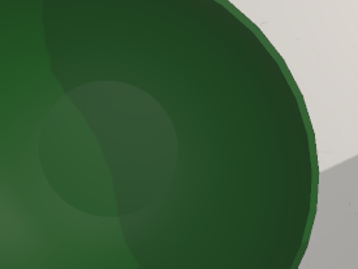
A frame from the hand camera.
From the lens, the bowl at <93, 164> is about 0.28 m away.
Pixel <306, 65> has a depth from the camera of 0.28 m.
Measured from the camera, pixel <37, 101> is 0.27 m away.
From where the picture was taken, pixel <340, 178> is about 0.29 m away.
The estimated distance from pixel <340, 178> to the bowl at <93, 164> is 0.14 m.
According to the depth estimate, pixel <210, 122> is 0.27 m from the camera.
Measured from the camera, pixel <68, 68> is 0.27 m away.
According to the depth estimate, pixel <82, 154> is 0.28 m from the camera.
